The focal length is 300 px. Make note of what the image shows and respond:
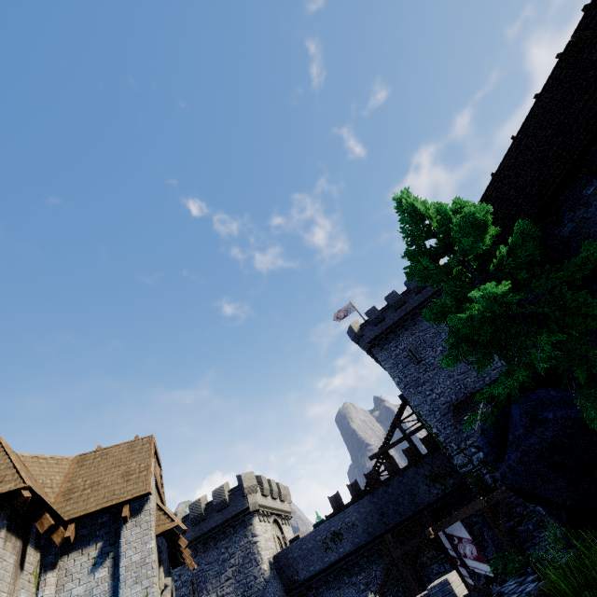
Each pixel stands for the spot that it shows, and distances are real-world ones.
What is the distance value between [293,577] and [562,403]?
94.1 feet

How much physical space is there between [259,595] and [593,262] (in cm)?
3123

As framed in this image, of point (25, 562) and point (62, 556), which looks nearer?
point (25, 562)

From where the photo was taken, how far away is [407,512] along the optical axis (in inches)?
926

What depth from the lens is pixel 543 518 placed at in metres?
18.1

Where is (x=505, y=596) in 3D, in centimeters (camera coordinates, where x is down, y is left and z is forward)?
(509, -353, 510)

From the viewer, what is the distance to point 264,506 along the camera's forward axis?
2902cm

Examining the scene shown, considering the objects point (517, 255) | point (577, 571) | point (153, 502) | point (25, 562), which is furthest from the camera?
point (153, 502)

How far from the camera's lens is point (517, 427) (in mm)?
6680

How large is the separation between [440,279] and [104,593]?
44.2 feet

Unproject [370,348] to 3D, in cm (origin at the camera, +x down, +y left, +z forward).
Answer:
(496, -719, 2967)

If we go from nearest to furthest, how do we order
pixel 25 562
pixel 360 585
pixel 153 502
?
pixel 25 562 < pixel 153 502 < pixel 360 585

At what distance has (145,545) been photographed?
9.65 meters

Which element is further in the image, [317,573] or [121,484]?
[317,573]

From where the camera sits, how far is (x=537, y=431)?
20.5 ft

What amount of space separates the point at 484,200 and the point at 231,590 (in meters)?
33.2

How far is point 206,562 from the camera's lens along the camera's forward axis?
26.2m

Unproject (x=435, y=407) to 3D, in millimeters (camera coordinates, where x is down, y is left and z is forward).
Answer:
(8885, -11173, 24406)

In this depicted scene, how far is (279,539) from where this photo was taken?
30.1m

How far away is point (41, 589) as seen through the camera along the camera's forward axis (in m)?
8.50

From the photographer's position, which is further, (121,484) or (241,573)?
(241,573)

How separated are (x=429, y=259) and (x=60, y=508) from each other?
1462 cm

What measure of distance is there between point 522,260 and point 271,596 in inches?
1179
